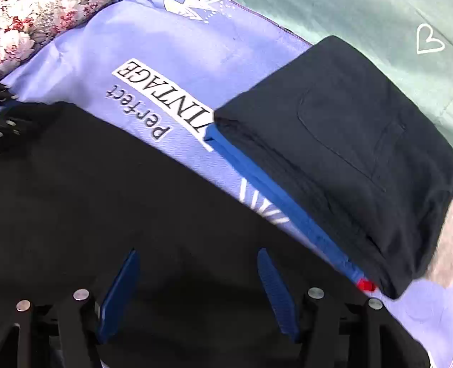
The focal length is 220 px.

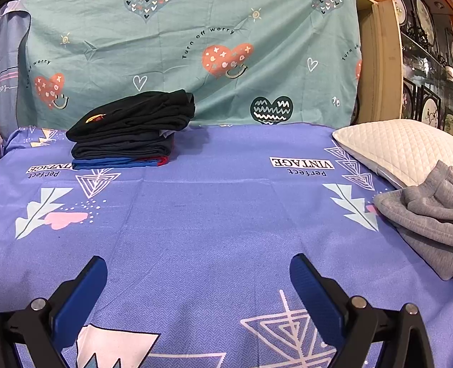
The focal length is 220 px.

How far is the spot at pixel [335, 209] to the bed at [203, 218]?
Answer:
It's about 24.2 cm.
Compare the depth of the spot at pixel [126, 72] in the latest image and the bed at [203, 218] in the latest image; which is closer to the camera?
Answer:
That would be the bed at [203, 218] in the latest image.
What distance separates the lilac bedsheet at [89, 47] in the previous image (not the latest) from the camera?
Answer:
That's 24.2 cm.
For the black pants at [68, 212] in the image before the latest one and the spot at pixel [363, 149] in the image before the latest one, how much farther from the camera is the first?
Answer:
Estimated 2.6 cm.
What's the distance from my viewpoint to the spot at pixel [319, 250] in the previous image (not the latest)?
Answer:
The camera is 17.8 cm from the spot at pixel [319, 250] in the previous image (not the latest).
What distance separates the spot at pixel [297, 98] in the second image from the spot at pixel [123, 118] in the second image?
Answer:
roughly 56.4 cm
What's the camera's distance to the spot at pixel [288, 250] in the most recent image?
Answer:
Around 27.0 cm.
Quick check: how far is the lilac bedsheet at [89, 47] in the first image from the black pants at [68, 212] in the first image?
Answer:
Just about 26.3 cm.
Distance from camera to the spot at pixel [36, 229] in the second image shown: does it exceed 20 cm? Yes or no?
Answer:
Yes.
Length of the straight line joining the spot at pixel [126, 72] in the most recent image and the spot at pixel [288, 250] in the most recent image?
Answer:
About 63.0 cm.
